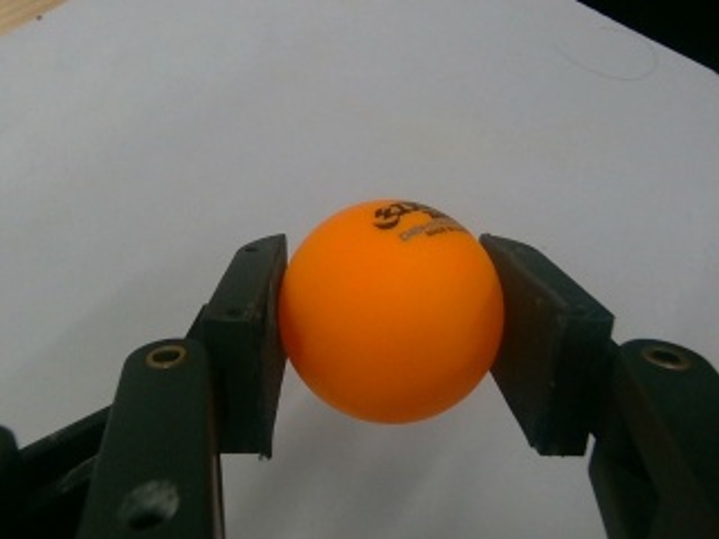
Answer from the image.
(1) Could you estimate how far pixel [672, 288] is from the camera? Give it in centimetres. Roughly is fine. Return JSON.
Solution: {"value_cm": 18}
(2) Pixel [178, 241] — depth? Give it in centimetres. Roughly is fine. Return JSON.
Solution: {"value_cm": 16}
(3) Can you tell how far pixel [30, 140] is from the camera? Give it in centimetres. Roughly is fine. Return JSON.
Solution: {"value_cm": 17}
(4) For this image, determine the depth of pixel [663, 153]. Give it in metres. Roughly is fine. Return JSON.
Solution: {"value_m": 0.22}
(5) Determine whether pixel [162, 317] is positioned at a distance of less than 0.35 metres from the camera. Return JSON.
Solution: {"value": true}
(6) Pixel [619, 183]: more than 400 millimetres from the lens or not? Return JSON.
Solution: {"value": false}
